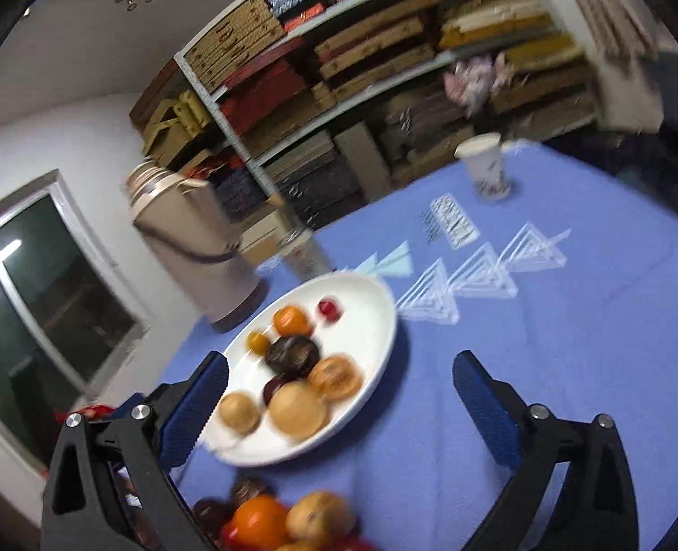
As the crow flies, the blue tablecloth located at (546,341) to the surface at (554,213) is 18 cm.
In this image, the depth of the blue tablecloth located at (546,341) is roughly 15 cm.
Between the surface at (364,479) and the surface at (139,151), the object deeper in the scene is the surface at (139,151).
Taking the surface at (554,213) as the reference, the surface at (135,291) is farther away by 94 cm.
